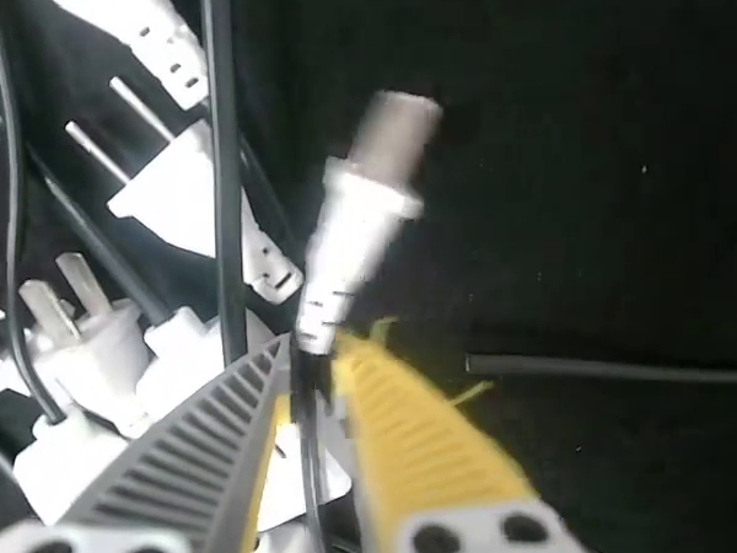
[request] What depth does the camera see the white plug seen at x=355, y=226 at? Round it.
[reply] 11cm.
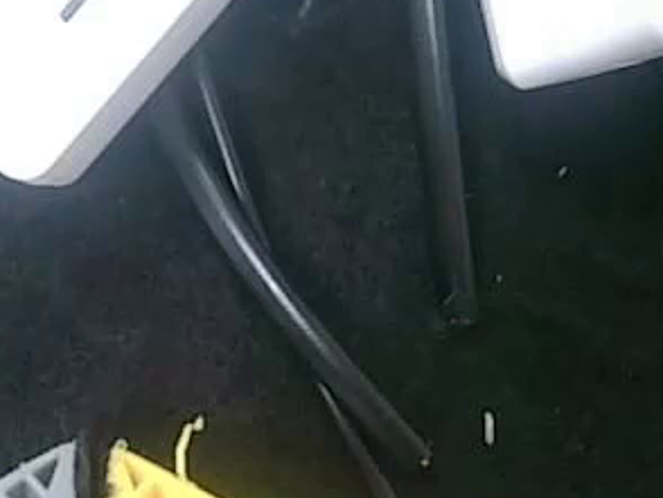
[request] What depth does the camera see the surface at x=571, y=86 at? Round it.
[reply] 15cm.
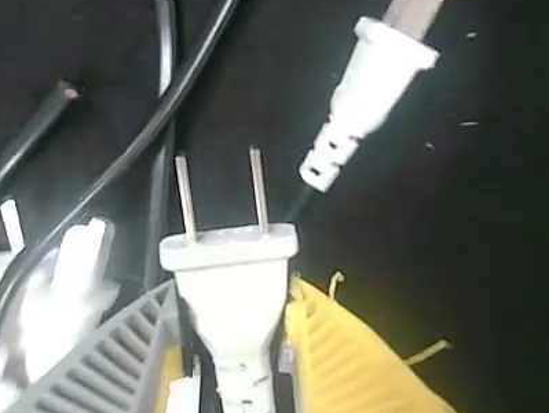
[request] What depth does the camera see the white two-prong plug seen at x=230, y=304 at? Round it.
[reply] 12cm.
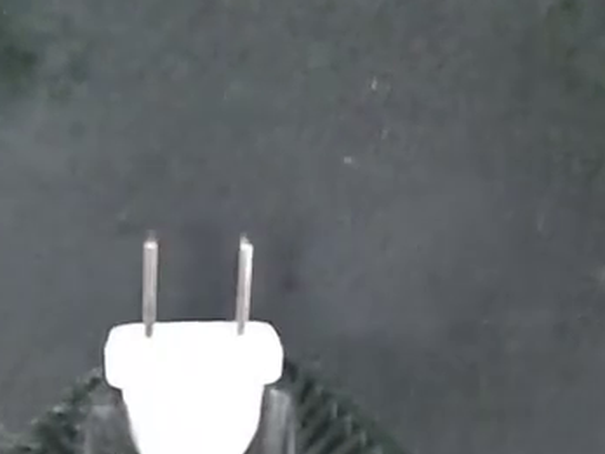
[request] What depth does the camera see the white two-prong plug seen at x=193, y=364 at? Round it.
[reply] 11cm.
